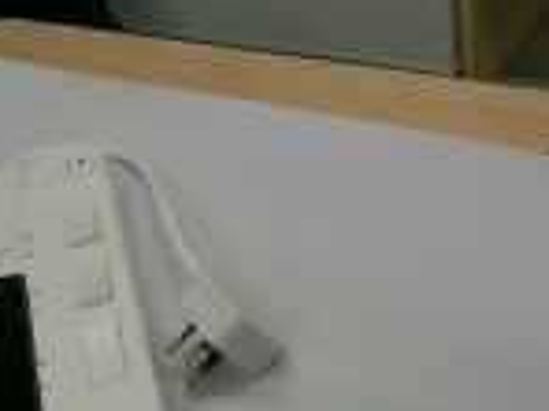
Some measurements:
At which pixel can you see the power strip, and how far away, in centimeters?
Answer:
(61,335), 31.8cm
